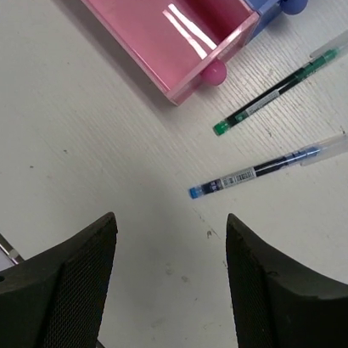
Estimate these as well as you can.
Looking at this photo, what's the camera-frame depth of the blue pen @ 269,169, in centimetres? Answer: 27.7
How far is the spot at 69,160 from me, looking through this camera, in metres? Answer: 0.299
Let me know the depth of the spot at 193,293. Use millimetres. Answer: 304
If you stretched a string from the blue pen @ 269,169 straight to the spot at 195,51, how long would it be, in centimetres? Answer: 11.5
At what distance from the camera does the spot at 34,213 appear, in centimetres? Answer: 30.9
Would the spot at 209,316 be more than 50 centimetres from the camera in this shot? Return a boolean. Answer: False
